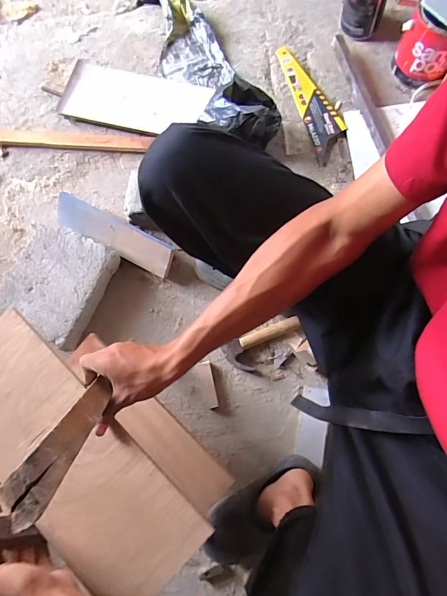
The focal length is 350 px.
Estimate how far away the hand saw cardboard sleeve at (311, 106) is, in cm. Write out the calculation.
Edge pixels: (279, 47), (325, 166)
Real span ≈ 34.8 cm
Span in the image = √((325 − 279)² + (166 − 47)²) = 128 px
Distance = focal length × real span / span in the image = 350 × 34.8 / 128 = 95.2 cm
